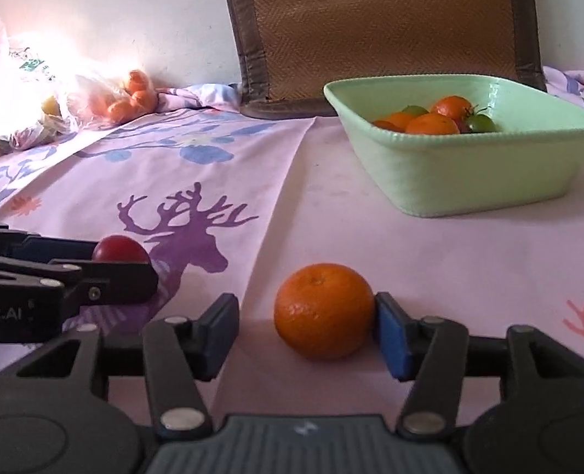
Input: Depth difference? pixel [244, 252] vs. pixel [1, 291]. In centimetres, please. Answer in JSON.
Output: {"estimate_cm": 11.7}
Input: How far off is pixel [437, 354] from whoever took this picture (centimetres)? Answer in JSON.
Output: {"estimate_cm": 7.6}
Input: Determine whether pixel [582, 175] is positioned at a distance of less than 47cm from the camera. Answer in JSON.
Output: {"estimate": true}
